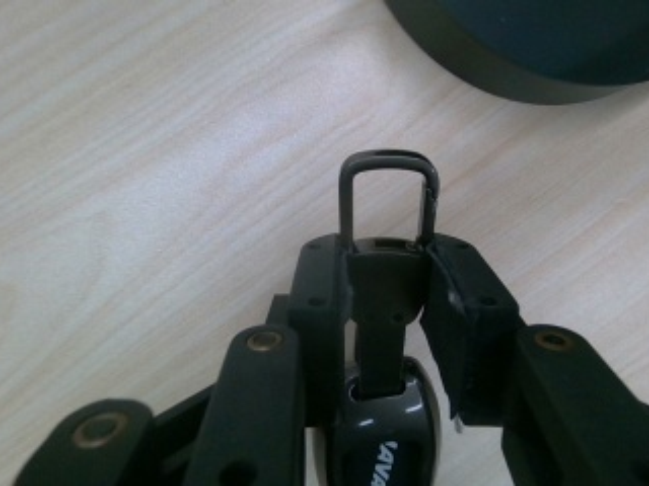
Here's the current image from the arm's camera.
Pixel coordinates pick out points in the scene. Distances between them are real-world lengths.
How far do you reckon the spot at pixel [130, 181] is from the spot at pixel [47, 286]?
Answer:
Around 48 millimetres.
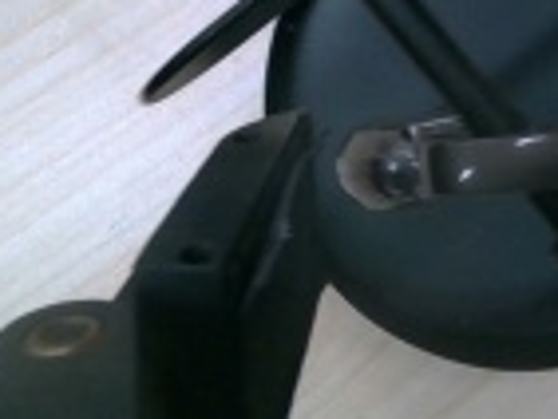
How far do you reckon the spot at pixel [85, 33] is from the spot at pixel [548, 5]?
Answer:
Around 141 millimetres.
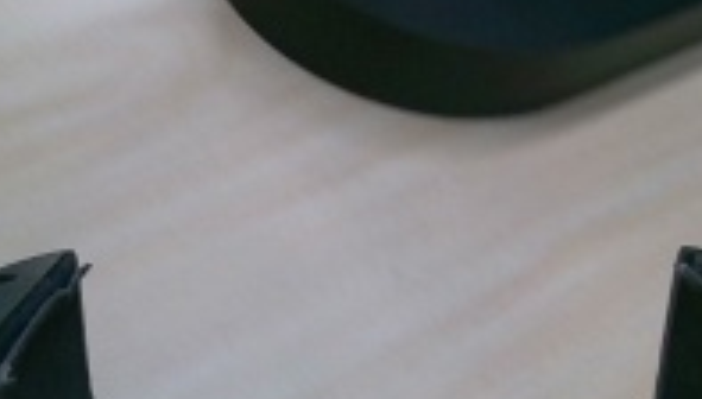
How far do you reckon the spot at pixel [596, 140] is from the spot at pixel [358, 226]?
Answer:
Around 83 millimetres.
